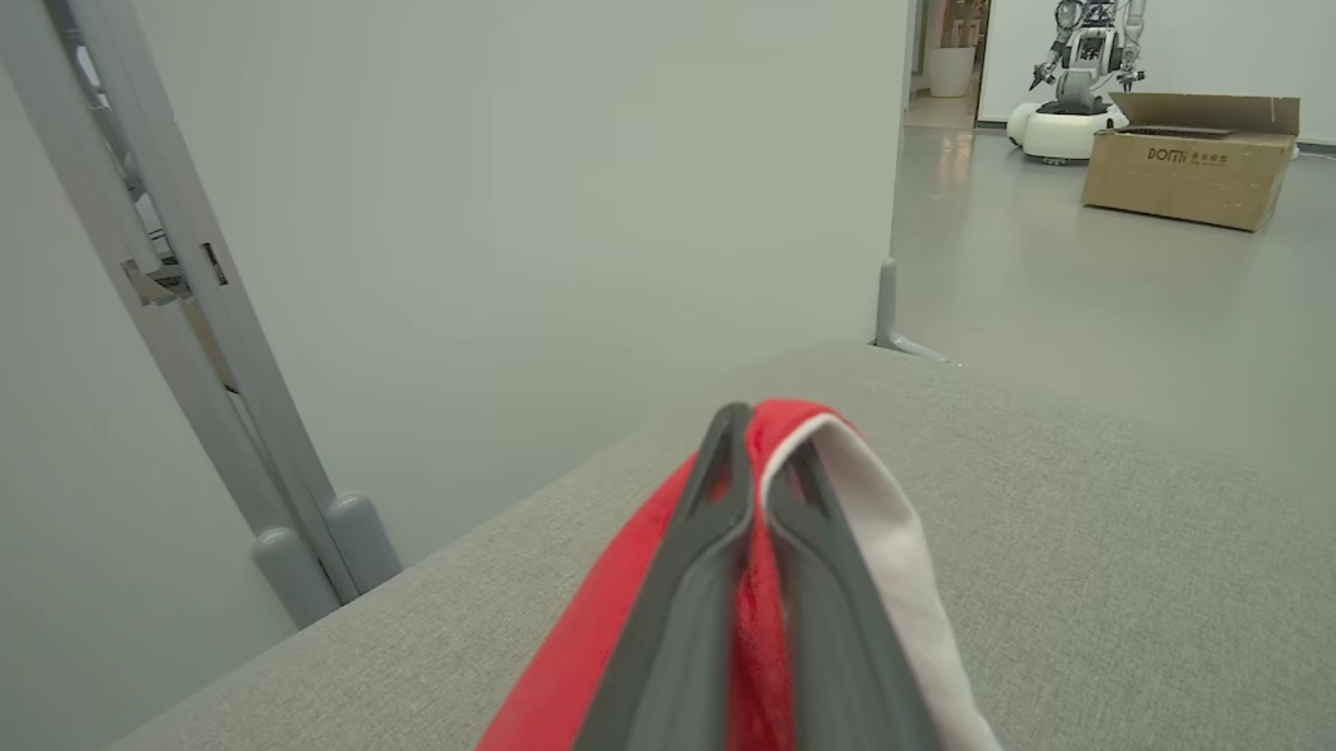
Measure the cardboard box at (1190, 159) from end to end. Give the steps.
Real size ≈ 42.9 cm
Edges: (1181, 218), (1201, 94)
Apparent size = √((1201 - 1181)² + (218 - 94)²) = 126 px
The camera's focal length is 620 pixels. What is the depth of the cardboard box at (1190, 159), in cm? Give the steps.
Depth = focal length × real size / apparent size = 620 × 42.9 / 126 = 211.1 cm
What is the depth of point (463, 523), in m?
0.72
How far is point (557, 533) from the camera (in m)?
0.37
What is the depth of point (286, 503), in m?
0.58
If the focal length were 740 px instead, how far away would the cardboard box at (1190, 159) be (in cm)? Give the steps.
Depth = focal length × real size / apparent size = 740 × 42.9 / 126 = 252.0 cm
